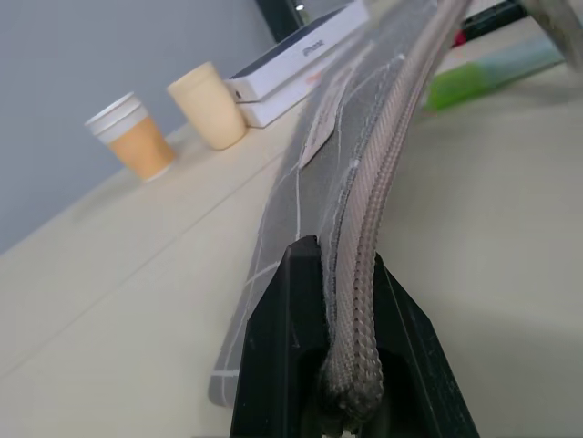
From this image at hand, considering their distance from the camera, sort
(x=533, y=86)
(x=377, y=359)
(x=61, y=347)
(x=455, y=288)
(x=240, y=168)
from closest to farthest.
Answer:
(x=377, y=359) < (x=455, y=288) < (x=533, y=86) < (x=61, y=347) < (x=240, y=168)

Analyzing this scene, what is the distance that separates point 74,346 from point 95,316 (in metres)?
0.025

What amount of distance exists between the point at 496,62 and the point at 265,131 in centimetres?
23.7

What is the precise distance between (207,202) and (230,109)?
13.9 centimetres

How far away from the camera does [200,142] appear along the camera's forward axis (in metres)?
0.496

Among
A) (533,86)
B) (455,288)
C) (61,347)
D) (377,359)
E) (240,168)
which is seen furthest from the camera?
(240,168)

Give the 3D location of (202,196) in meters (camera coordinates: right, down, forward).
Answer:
(-0.085, -0.023, 0.344)

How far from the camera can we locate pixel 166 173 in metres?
0.465

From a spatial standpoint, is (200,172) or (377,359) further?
(200,172)

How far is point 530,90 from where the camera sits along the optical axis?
0.200m

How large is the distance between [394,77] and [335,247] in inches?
1.53

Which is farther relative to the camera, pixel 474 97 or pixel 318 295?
pixel 474 97

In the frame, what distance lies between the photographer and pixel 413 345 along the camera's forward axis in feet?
0.197

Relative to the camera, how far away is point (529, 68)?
0.217 meters

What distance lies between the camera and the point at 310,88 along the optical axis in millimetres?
421

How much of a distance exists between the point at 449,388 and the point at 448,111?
0.694 ft

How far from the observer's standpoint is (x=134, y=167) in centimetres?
46.3

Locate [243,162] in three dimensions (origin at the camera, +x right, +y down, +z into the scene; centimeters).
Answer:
(-4.8, -5.8, 36.2)

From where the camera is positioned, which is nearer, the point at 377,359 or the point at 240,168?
the point at 377,359

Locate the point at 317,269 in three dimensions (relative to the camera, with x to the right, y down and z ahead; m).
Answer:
(0.005, 0.010, 0.071)

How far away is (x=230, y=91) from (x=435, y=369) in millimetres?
430

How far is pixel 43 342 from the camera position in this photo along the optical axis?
0.888 ft

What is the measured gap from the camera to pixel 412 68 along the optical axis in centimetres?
7.6
